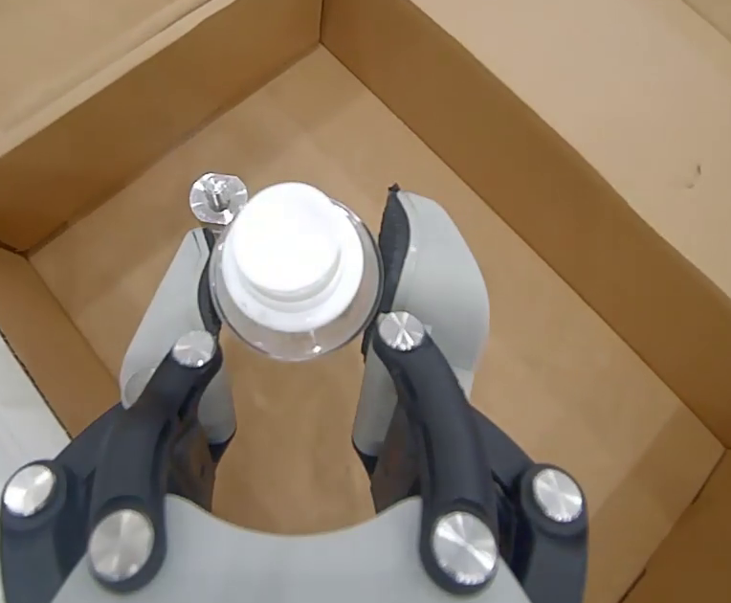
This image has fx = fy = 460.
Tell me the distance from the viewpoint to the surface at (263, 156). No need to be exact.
23 centimetres
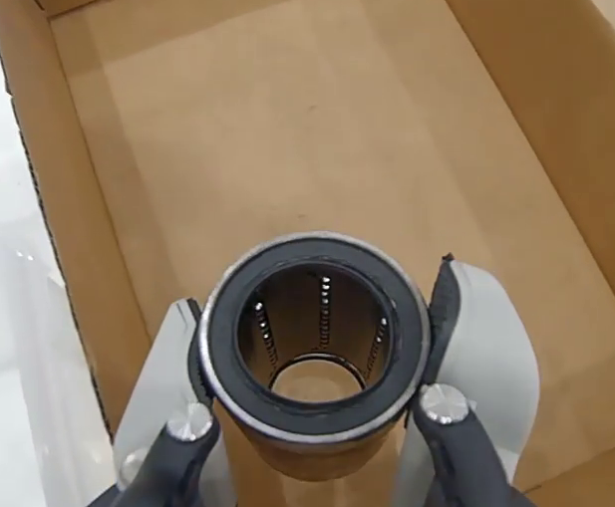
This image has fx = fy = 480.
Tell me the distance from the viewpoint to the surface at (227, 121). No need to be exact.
24 centimetres
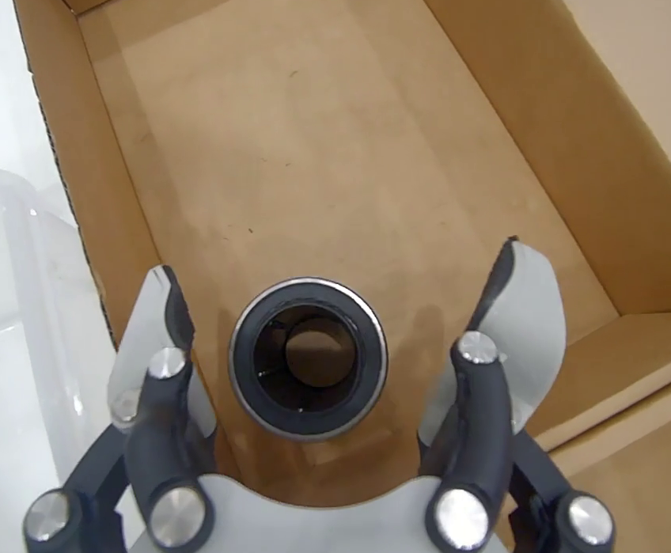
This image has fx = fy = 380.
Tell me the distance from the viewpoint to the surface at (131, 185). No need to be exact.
20 centimetres
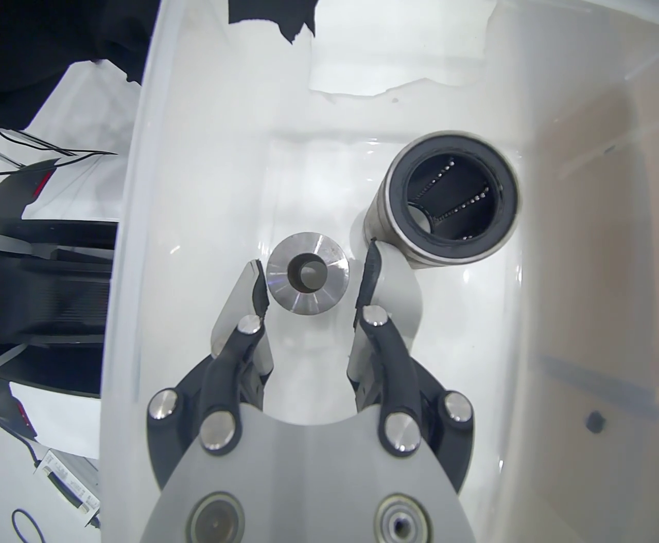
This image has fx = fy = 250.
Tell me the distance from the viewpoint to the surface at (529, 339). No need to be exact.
14 centimetres
